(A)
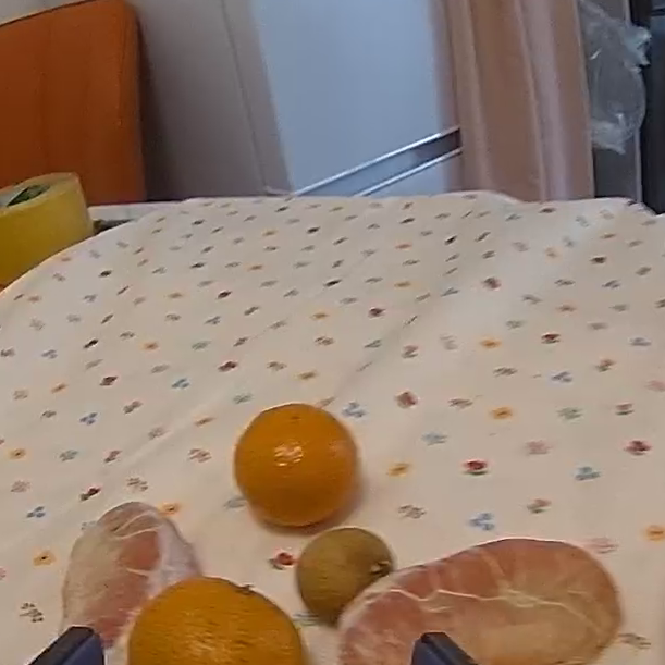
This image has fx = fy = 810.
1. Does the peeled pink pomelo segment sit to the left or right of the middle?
Left.
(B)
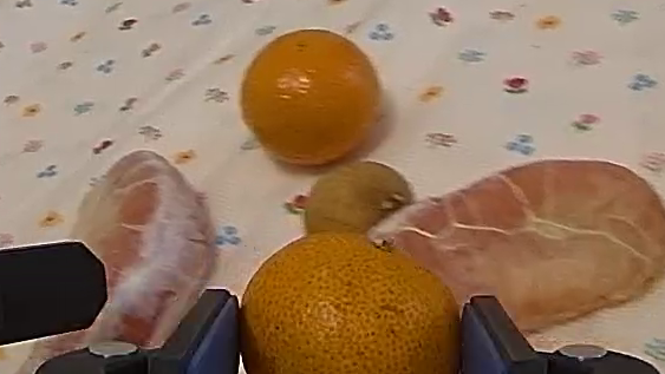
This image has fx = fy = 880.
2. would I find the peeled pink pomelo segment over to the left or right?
Right.
